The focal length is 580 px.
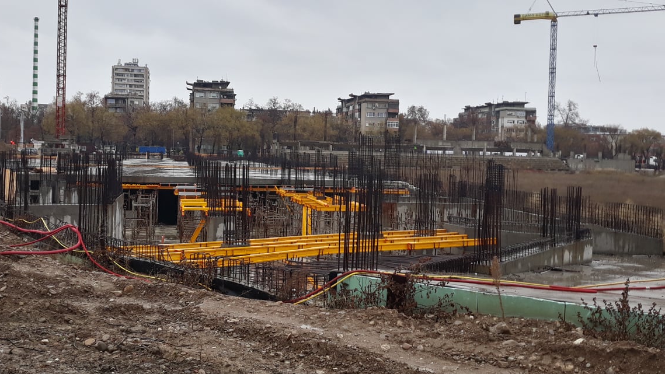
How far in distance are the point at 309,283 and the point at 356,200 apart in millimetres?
4492

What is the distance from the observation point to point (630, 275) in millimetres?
15621

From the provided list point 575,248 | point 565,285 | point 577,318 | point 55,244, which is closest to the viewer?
point 577,318

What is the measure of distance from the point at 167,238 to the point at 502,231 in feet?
39.2

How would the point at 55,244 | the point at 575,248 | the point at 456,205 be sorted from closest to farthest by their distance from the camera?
the point at 55,244 → the point at 575,248 → the point at 456,205

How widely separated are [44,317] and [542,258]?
12947mm

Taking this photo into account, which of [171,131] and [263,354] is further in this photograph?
[171,131]

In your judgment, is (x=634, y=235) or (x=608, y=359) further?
(x=634, y=235)

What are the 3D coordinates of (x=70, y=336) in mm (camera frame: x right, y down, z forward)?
(-2615, 1494, 5737)

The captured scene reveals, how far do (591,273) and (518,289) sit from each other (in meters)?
7.71

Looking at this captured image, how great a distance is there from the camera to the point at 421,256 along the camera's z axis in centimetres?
1421

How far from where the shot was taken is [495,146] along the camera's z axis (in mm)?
67098

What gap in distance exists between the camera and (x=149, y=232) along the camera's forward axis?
56.6ft

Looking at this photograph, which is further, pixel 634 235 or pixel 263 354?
pixel 634 235

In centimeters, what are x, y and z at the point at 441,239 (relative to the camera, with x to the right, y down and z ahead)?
(300, 145, 1603)

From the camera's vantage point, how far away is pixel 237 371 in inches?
196

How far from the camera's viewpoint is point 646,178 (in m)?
40.9

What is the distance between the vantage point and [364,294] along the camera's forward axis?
771 centimetres

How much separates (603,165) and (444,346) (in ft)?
186

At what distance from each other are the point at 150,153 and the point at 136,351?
179 feet

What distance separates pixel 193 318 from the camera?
21.4 ft

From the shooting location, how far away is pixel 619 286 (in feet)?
36.5

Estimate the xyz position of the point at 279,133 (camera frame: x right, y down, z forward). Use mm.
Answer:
(-6367, -6362, 68493)
